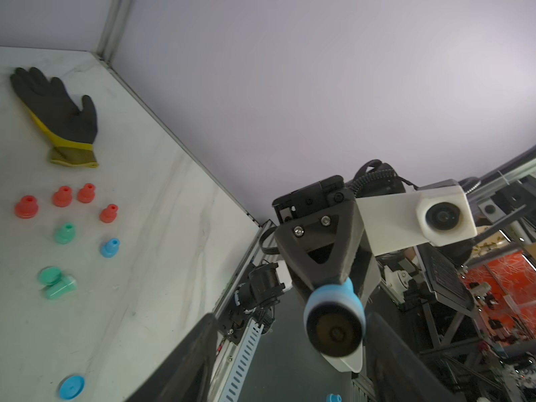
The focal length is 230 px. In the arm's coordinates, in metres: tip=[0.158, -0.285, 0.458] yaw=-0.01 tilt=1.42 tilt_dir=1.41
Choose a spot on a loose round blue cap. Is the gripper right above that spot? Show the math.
Loose round blue cap: pixel (71, 386)
Spot straight below the gripper: below the image
Offset right in the image: about -0.022 m
Offset up in the image: about 0.051 m
Image right, in the arm's axes = (cos(yaw), sin(yaw)) = (cos(-0.01), sin(-0.01)) = (1.000, -0.010)
Image up, in the arm's axes = (-sin(yaw), cos(yaw)) = (0.010, 1.000)
Move = offset right * image right + offset up * image up = -0.022 * (1.000, -0.010) + 0.051 * (0.010, 1.000) = (-0.021, 0.051) m
Target = tip + move = (0.158, -0.285) + (-0.021, 0.051) = (0.137, -0.234) m
Distance to move = sqrt((-0.021)^2 + 0.051^2) = 0.055 m
Lined up (within 0.02 m)? 0.055 >= 0.02, so no
